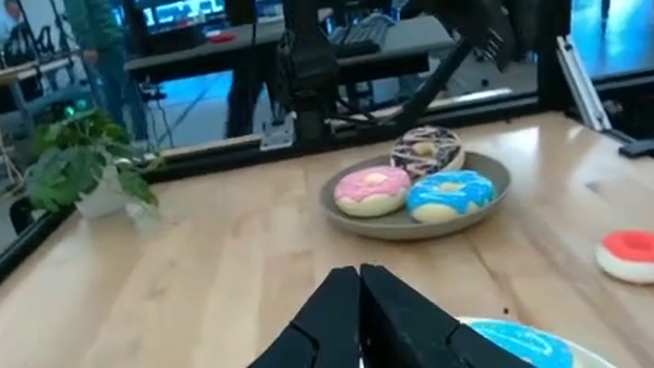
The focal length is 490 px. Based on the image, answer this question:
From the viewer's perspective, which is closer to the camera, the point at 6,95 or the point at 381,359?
the point at 381,359

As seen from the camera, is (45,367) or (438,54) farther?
(438,54)

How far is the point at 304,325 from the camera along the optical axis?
0.074 meters

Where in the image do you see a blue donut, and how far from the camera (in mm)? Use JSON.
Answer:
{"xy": [450, 196], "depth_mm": 458}

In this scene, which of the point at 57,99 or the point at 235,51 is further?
the point at 57,99

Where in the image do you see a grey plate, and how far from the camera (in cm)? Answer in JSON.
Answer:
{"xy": [493, 196], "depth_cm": 46.3}

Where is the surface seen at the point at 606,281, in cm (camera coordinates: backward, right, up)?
(-36.1, 20.5, -7.2)

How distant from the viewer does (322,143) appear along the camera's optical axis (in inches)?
28.96

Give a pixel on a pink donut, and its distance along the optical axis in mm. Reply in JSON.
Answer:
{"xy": [370, 188], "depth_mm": 513}

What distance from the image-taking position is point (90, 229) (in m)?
0.621

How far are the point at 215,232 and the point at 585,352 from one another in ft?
1.279

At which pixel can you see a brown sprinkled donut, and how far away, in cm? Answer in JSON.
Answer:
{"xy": [427, 150], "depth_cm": 55.9}

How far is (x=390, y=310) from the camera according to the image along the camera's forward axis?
0.081 meters

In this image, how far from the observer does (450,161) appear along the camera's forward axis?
539mm

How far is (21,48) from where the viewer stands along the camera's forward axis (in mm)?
4254

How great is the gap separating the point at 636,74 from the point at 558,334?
1.954 ft

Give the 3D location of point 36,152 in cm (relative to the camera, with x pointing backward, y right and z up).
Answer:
(-61.0, -37.4, 4.1)

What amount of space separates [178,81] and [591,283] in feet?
3.488

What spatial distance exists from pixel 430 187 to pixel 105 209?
1.392 ft

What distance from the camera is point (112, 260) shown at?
52.9cm

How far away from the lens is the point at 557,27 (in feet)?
2.269
